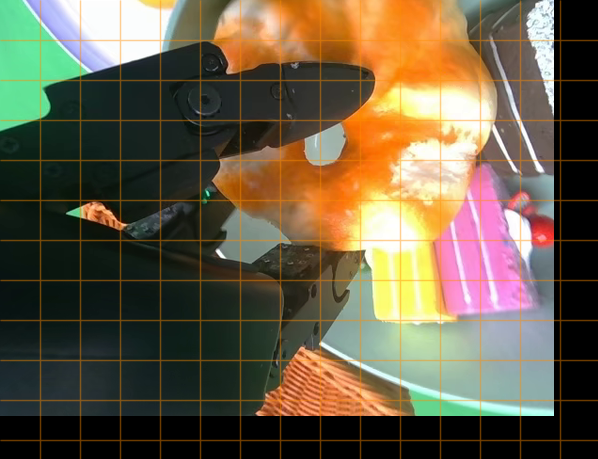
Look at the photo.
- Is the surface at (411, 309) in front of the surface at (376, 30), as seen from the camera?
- no
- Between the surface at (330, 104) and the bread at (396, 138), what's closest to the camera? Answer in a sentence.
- Of the surface at (330, 104) and the bread at (396, 138), the shallower in depth is the surface at (330, 104).
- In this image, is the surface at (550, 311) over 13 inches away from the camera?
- no
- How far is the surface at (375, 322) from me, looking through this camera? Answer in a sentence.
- The estimated depth of the surface at (375, 322) from the camera is 8 inches.
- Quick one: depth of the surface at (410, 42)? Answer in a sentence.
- The surface at (410, 42) sits 4 inches from the camera.
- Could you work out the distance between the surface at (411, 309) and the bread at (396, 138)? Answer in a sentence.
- A string stretched from the surface at (411, 309) to the bread at (396, 138) would measure 4 inches.
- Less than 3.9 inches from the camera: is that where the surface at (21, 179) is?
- yes
